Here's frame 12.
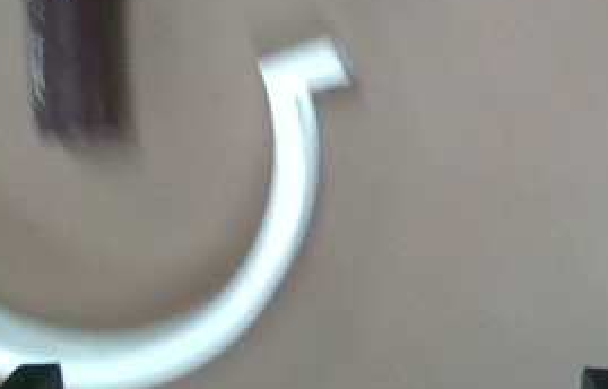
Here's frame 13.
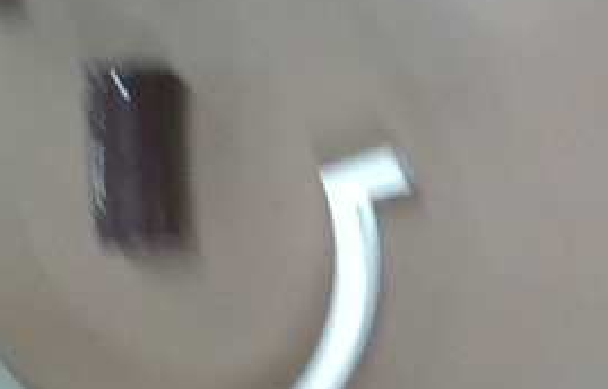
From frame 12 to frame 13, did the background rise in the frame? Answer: no
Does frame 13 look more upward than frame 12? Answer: yes
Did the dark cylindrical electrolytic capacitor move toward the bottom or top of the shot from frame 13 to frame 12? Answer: top
